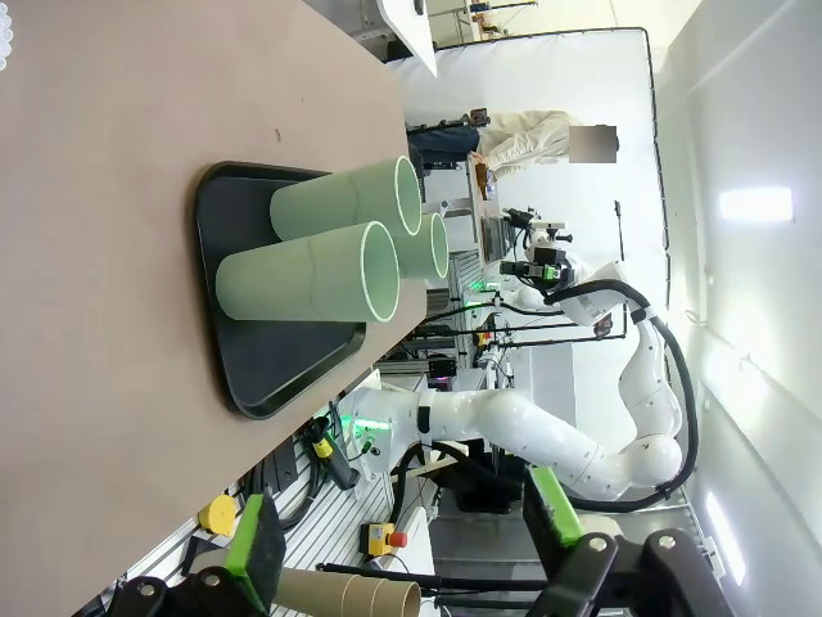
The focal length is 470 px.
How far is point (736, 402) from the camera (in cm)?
297.8
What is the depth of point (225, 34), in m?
0.40
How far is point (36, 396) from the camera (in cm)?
22.4
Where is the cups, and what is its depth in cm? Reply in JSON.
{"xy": [308, 277], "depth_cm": 36.9}
